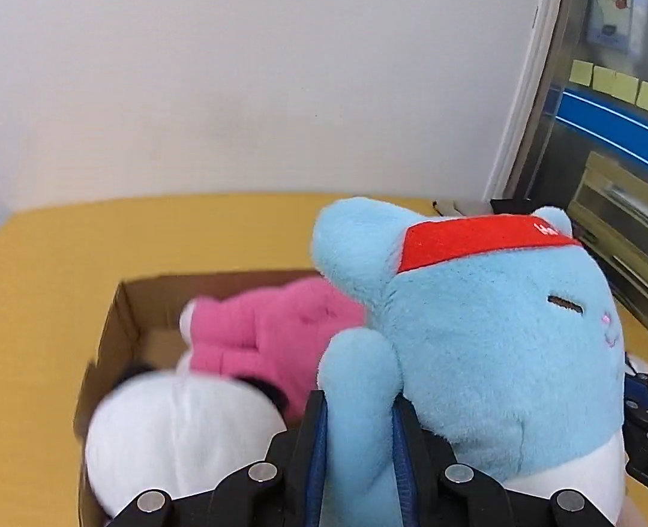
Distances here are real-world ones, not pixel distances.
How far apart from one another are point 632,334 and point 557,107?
67.1 cm

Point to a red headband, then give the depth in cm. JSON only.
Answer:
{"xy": [485, 239], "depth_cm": 10.4}

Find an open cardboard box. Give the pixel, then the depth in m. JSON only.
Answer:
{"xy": [123, 323], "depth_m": 0.354}

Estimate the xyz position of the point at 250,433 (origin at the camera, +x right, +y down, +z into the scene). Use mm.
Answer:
(-50, 108, 217)

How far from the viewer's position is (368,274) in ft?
0.386

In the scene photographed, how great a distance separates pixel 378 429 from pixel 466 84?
3.092 feet

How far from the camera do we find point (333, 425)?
9.3 centimetres

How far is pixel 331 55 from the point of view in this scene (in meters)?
0.706

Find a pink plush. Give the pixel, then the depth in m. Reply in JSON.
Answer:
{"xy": [279, 335], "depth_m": 0.330}

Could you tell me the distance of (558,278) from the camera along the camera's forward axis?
90mm

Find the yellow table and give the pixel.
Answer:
(21, 311)

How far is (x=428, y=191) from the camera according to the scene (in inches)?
38.05

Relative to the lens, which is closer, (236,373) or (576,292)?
(576,292)

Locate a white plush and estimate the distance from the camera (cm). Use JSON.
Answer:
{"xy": [171, 443], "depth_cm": 18.8}

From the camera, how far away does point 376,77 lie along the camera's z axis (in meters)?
0.758

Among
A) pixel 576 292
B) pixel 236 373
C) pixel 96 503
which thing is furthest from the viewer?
pixel 236 373

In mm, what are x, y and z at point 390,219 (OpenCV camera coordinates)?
(23, -15, 127)

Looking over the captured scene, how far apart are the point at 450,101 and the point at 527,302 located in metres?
0.894

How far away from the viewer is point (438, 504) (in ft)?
0.203

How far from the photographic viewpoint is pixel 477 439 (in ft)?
0.268

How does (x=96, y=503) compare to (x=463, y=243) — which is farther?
(x=96, y=503)

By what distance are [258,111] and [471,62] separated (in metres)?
0.537
